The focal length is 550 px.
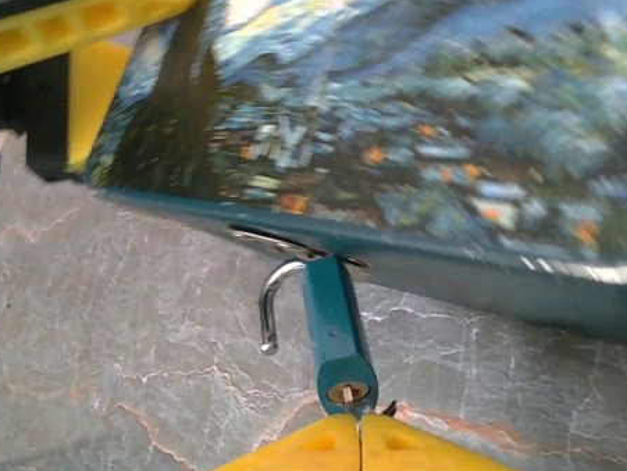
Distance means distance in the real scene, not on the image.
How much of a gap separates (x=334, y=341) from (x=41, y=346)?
0.956 feet

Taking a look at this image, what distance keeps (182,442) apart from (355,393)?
5.47 inches

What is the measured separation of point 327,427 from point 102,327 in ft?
0.779

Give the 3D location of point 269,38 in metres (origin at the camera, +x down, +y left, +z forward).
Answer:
(-0.044, 0.010, 0.121)

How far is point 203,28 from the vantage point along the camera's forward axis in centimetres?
14.9

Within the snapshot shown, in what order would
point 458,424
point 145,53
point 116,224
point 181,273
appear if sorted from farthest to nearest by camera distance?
point 116,224 → point 181,273 → point 145,53 → point 458,424

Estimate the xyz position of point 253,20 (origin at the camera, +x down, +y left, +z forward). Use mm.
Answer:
(-51, 14, 129)

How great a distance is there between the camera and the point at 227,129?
12.3 cm

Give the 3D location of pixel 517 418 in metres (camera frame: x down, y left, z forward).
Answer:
(0.046, -0.051, 0.131)

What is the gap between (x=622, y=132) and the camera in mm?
58

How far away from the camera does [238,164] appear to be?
0.377 feet

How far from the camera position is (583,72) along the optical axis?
0.064 m

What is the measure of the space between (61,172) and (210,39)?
0.106 m

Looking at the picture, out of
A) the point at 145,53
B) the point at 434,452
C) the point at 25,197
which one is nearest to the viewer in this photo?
the point at 434,452

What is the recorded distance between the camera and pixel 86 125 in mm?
221

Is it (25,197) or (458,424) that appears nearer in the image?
(458,424)

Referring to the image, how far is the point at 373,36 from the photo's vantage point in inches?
3.73

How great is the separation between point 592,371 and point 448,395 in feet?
0.129

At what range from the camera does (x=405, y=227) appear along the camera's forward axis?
0.257 ft

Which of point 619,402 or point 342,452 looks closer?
point 342,452

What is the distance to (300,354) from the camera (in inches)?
7.46

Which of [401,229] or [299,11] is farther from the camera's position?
[299,11]
